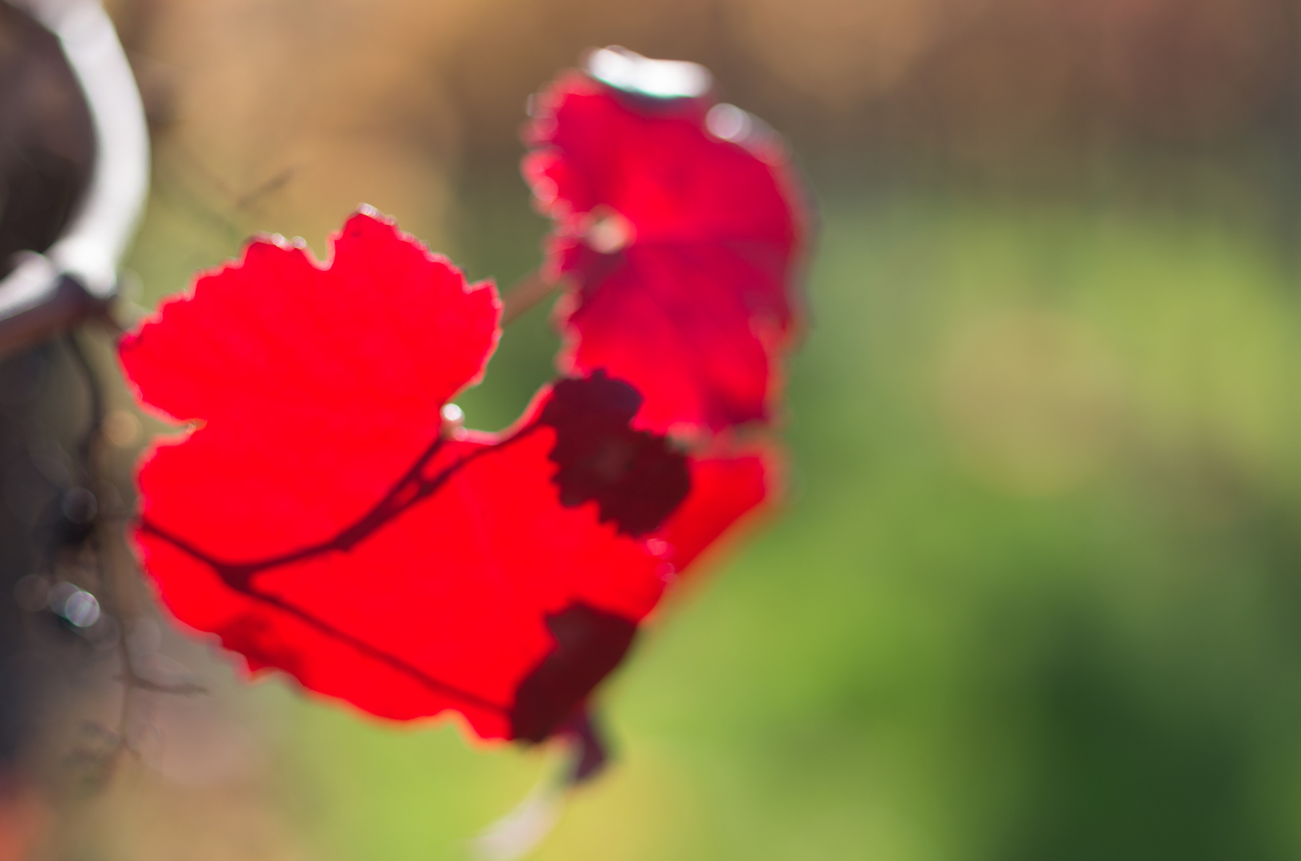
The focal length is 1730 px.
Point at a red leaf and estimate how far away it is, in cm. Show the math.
Location: (397, 494)
Edge pixels: (127, 344), (636, 619)
Size in the image = √((636 − 127)² + (619 − 344)²) = 579 px
Real size ≈ 7.5 cm
Depth = focal length × real size / size in the image = 1730 × 7.5 / 579 = 22.4 cm
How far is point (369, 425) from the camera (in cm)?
21.9
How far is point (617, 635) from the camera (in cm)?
23.0
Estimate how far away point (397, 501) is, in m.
0.22
